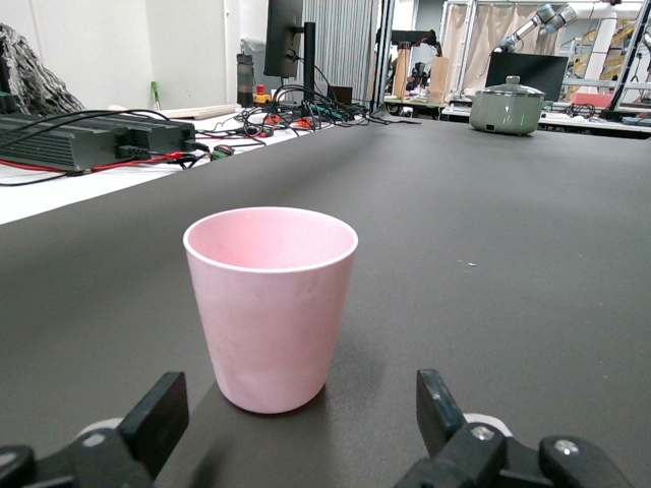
[request] I want to know how far pixel [575, 374] is from the camera.
[reply] 0.23 m.
[request] Give the depth of pixel [377, 118] relative to the camera.
[reply] 1.60 m.
[request] Give me the range from the camera to the cup at [270, 306].
[reply] 0.15 m.
